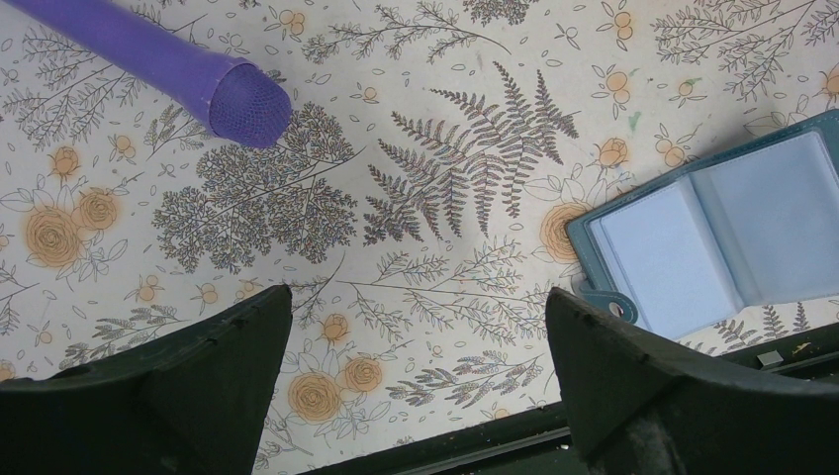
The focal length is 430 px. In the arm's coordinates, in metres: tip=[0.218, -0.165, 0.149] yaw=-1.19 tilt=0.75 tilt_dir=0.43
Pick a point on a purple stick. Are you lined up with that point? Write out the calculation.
Purple stick: pixel (198, 74)
Spot straight below the gripper: (427, 245)
Offset right in the picture ≈ -0.127 m
Offset up in the picture ≈ 0.102 m
Picture right, in the arm's axes = (cos(yaw), sin(yaw)) = (cos(-1.19), sin(-1.19)) = (0.372, -0.928)
Picture up, in the arm's axes = (-sin(yaw), cos(yaw)) = (0.928, 0.372)
Move = offset right × picture right + offset up × picture up = -0.127 × (0.372, -0.928) + 0.102 × (0.928, 0.372) = (0.047, 0.156) m
Target = tip + move = (0.218, -0.165) + (0.047, 0.156) = (0.265, -0.009) m
Length of the move = √(0.047² + 0.156²) = 0.163 m
Lined up (within 0.02 m)? 0.163 ≥ 0.02, so no
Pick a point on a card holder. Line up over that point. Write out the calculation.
Card holder: pixel (712, 233)
Spot straight below the gripper: (427, 245)
Offset right in the picture ≈ 0.180 m
Offset up in the picture ≈ 0.011 m
Picture right, in the arm's axes = (cos(yaw), sin(yaw)) = (cos(-1.19), sin(-1.19)) = (0.372, -0.928)
Picture up, in the arm's axes = (-sin(yaw), cos(yaw)) = (0.928, 0.372)
Move = offset right × picture right + offset up × picture up = 0.180 × (0.372, -0.928) + 0.011 × (0.928, 0.372) = (0.077, -0.163) m
Target = tip + move = (0.218, -0.165) + (0.077, -0.163) = (0.295, -0.328) m
Length of the move = √(0.077² + (-0.163)²) = 0.180 m
Lined up to begin with (within 0.02 m)? 0.180 ≥ 0.02, so no
